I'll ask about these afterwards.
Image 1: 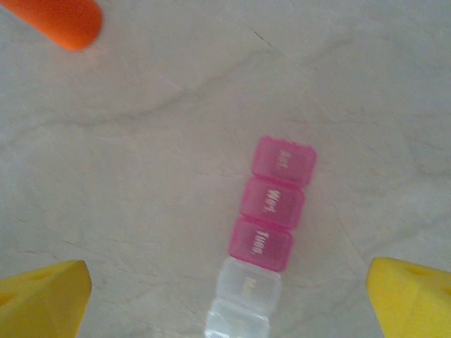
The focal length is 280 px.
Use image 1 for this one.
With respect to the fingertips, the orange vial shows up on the left side of the frame.
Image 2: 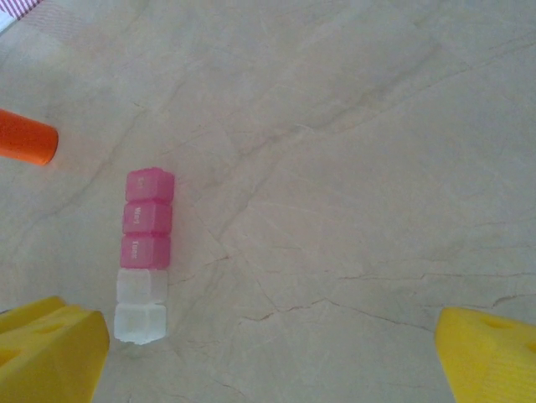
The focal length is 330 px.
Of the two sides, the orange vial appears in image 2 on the left.
